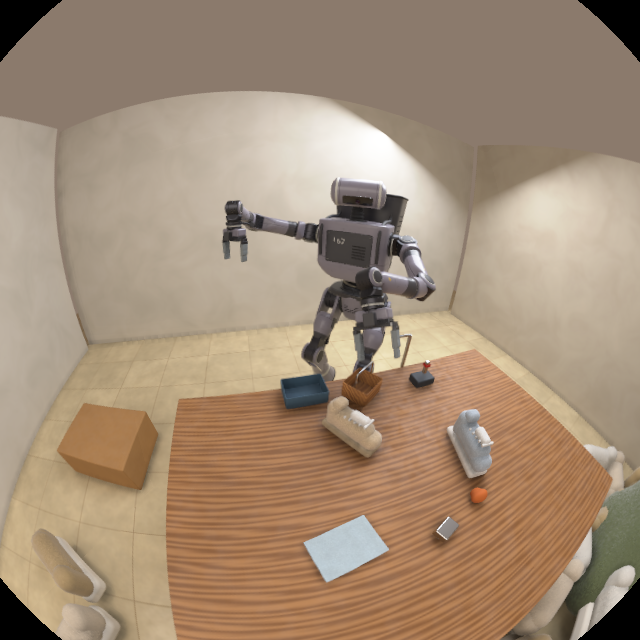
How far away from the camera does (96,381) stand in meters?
1.475

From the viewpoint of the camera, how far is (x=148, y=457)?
102.2 cm

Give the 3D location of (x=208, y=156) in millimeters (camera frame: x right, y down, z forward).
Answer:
(-925, -1357, 1598)

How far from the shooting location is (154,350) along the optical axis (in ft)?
6.511

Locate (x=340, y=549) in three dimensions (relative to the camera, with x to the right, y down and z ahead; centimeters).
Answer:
(4.0, 44.3, 33.2)

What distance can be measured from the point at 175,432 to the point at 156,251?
1886mm

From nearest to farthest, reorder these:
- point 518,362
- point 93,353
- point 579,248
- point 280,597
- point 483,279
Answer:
point 280,597 → point 579,248 → point 93,353 → point 518,362 → point 483,279

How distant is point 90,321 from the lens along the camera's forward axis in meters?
1.814

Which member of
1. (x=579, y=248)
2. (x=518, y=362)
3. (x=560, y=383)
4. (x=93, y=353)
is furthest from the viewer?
(x=518, y=362)

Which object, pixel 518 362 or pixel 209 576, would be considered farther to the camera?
pixel 518 362

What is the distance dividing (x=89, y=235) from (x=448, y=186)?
3811mm

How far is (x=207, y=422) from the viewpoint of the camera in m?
0.604

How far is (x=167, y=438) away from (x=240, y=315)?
1.393 m

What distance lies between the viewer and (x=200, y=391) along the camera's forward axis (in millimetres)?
1615

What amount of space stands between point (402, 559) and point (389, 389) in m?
0.535

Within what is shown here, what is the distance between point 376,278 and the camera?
632 millimetres

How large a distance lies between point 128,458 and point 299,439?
1003 millimetres

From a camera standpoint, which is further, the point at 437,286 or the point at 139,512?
the point at 437,286

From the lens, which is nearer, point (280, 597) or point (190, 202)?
point (280, 597)

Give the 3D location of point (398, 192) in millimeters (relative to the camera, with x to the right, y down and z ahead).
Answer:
(806, -1309, 2225)

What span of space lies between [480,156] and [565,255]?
5.119 ft

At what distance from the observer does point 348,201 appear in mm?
992

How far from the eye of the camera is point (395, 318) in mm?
2868
